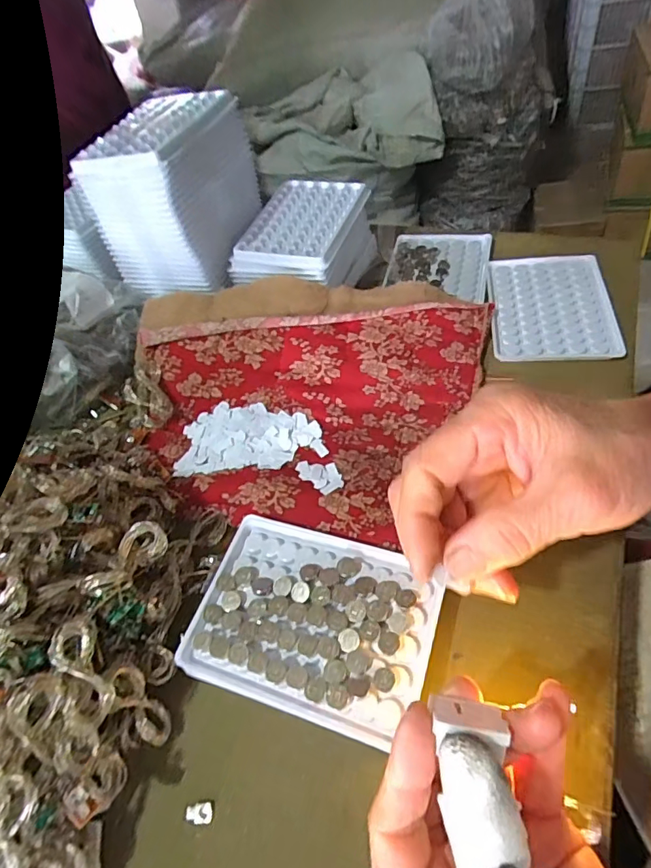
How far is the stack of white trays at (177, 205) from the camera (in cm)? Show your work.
Edge pixels: (166, 96), (166, 293)
Real span ~ 17.7 cm
Span in pixels = 293 - 96 = 197 px
Focal length ~ 490 px
Depth = focal length * real span / span in pixels = 490 * 17.7 / 197 = 44.0 cm
